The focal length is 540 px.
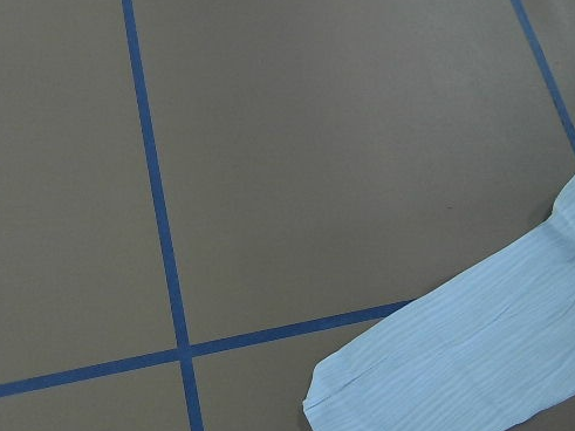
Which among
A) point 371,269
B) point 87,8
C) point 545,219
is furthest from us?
point 87,8

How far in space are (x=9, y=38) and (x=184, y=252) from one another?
0.914 feet

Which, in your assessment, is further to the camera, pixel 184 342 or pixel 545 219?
pixel 545 219

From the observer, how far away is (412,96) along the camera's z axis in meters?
0.545

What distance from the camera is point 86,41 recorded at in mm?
534

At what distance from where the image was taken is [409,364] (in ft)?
1.492

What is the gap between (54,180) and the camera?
48.3 centimetres

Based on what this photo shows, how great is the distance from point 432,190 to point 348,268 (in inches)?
4.41

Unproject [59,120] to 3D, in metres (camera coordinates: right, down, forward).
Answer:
(-0.212, -0.089, 0.504)

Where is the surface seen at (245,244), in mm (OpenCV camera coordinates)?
(-37, 25, 479)

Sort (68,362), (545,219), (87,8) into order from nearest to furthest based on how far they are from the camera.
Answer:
(68,362), (545,219), (87,8)

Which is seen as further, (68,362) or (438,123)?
(438,123)

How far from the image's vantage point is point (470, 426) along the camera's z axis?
44.2 cm

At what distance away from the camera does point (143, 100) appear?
51.8 centimetres

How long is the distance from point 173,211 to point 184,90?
0.123 meters

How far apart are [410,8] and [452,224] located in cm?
23.7

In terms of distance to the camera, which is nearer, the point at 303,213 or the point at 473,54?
the point at 303,213

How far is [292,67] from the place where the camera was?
545 mm

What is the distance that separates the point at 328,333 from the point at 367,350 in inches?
1.39

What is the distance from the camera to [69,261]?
460 millimetres

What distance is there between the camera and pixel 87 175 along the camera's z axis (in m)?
0.488

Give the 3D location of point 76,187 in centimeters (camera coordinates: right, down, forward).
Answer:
(-18.9, -2.5, 48.3)

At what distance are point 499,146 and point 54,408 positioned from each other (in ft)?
1.510
